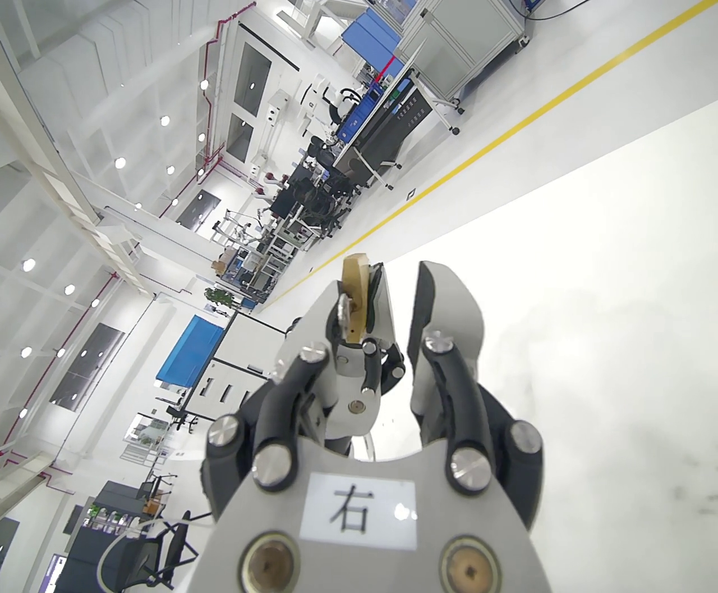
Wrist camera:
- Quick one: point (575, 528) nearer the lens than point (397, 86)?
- yes
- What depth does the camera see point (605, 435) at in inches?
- 7.7 in
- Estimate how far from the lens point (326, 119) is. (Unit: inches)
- 143.0 in
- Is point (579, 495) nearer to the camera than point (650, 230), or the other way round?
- point (579, 495)
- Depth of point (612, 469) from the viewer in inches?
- 7.2 in
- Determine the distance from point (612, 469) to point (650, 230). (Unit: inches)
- 8.2 in
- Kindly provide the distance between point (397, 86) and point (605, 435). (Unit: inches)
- 107.7 in
